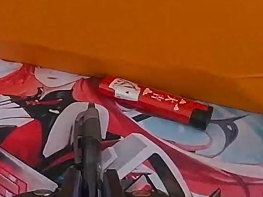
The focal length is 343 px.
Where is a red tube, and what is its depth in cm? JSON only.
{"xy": [154, 100], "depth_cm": 21.6}
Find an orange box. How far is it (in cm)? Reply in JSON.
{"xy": [133, 0], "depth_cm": 20.7}
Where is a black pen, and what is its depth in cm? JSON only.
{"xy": [88, 141], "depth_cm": 13.8}
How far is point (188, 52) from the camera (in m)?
0.212
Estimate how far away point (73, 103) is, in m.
0.229
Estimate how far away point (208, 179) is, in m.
0.173
